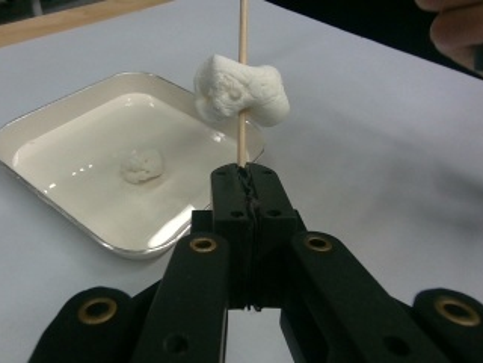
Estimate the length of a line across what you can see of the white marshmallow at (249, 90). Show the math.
Physical size ≈ 4.9 cm
Edge pixels: (195, 89), (284, 92)
Size in pixels = √((284 − 195)² + (92 − 89)²) = 89 px
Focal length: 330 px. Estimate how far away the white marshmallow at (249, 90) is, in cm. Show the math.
Distance = focal length × physical size / size in pixels = 330 × 4.9 / 89 = 18.2 cm
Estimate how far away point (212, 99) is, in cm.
17.7
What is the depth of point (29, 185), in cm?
19.5
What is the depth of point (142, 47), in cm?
37.1
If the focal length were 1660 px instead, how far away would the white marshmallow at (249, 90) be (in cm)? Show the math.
Distance = focal length × physical size / size in pixels = 1660 × 4.9 / 89 = 91.4 cm
